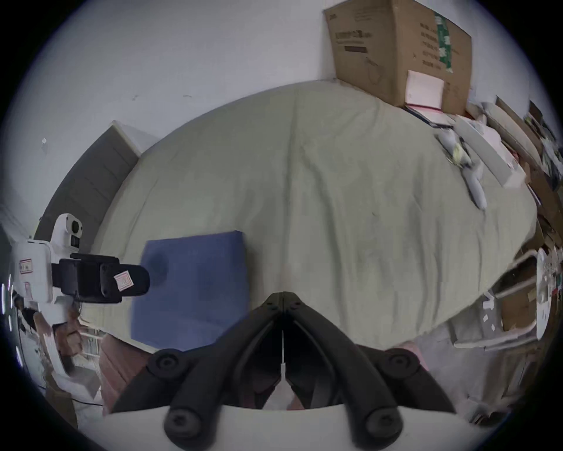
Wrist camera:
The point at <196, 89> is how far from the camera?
around 0.702m
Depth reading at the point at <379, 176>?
around 0.261m
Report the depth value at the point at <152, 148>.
around 0.825m
